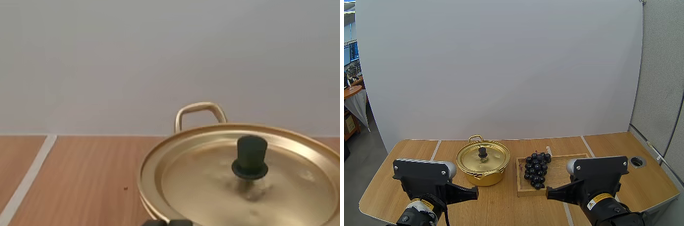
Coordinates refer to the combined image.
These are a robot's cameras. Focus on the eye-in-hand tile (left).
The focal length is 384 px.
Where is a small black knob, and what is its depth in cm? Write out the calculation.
Location: (251, 158)
Opposite edges: (249, 135), (249, 181)
Size in the image = 181 - 135 = 46 px
Physical size ≈ 3.5 cm
Distance from the camera = focal length * physical size / size in the image = 384 * 3.5 / 46 = 29.2 cm
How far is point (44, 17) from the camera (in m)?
0.420
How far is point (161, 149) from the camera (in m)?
0.326
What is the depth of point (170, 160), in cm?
32.1
